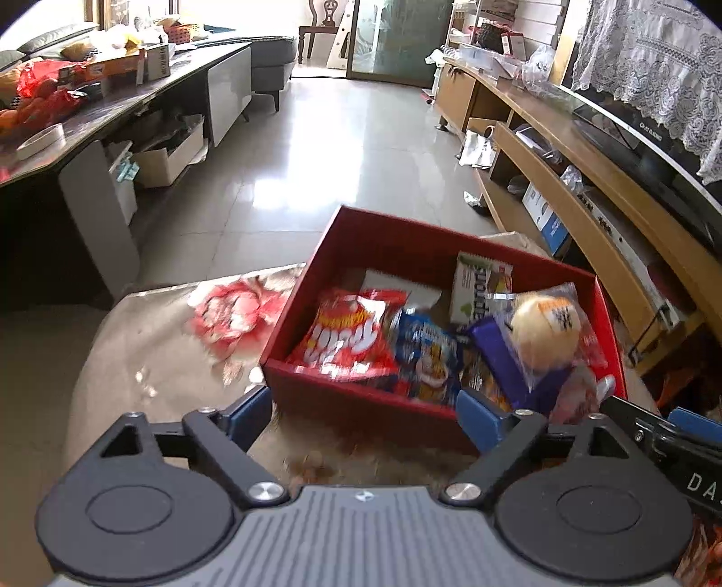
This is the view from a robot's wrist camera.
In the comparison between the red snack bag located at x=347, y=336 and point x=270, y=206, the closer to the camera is the red snack bag located at x=347, y=336.
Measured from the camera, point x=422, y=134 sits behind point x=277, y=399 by 115.8cm.
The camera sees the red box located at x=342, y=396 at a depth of 20.2cm.
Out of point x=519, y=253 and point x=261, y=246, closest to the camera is point x=519, y=253.
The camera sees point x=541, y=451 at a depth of 8.4cm.
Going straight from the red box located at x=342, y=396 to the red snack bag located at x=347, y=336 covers 5.0cm.
